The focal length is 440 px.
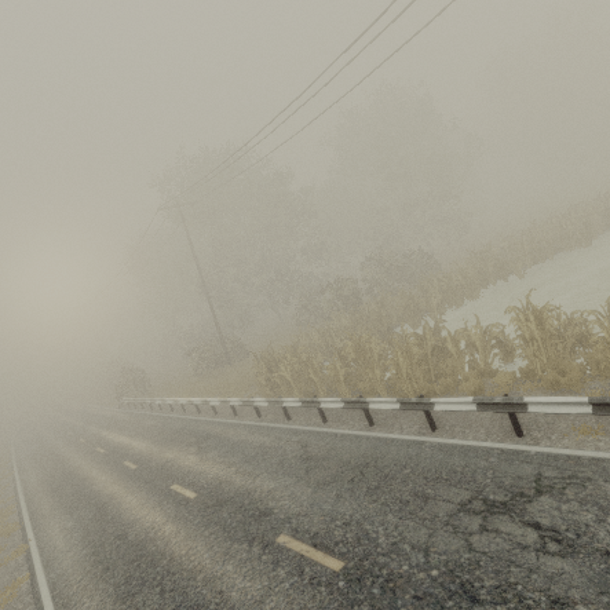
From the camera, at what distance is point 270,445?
12758 mm

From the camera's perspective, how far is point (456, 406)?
9.06 meters

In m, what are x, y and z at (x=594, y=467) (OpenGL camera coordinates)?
(4.25, -2.40, -6.69)

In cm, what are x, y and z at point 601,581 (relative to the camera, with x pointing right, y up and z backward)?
(314, -295, -483)

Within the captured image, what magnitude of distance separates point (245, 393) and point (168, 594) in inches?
543

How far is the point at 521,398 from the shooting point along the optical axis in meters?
7.91

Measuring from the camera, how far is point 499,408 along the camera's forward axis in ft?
27.3

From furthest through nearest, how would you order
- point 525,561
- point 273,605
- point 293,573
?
point 293,573
point 273,605
point 525,561

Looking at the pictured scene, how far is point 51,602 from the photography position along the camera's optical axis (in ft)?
30.4

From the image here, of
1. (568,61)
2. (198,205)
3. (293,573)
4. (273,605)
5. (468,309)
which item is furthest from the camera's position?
(568,61)

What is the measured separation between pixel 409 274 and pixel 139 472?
21735mm

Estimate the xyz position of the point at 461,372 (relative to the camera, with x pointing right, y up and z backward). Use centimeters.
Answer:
(418, -182, -1201)

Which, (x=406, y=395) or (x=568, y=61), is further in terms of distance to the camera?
(x=568, y=61)

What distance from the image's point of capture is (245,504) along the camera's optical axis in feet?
31.9

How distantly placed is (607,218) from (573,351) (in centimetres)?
1644

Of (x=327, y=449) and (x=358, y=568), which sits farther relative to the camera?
(x=327, y=449)
